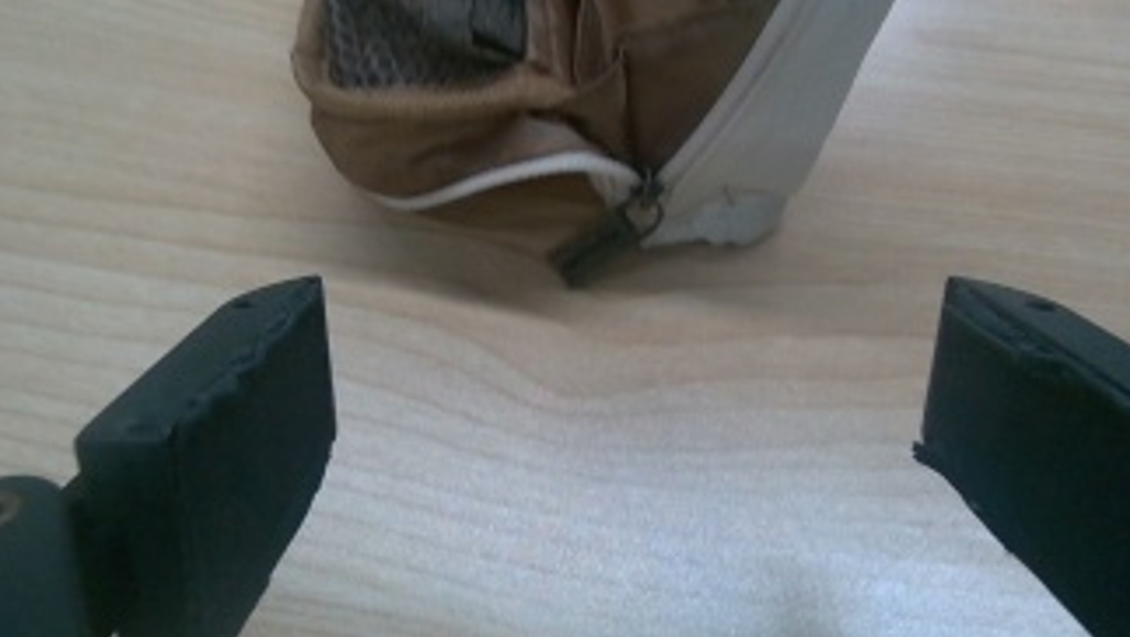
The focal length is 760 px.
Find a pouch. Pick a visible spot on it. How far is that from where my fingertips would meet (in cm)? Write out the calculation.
Where the fingertips would meet: pixel (622, 316), depth ≈ 11.2 cm
Pouch: pixel (592, 15), depth ≈ 14.8 cm
Forward = object depth - fingertip depth = 14.8 - 11.2 = 3.6 cm
Right of the fingertips ≈ -0.3 cm
Down from the fingertips ≈ -5.6 cm
Distance = √(forward² + right² + down²) = √(3.6² + (-0.3)² + (-5.6)²) = 6.7 cm
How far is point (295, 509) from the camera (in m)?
0.085
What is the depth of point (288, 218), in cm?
19.4
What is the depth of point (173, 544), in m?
0.064
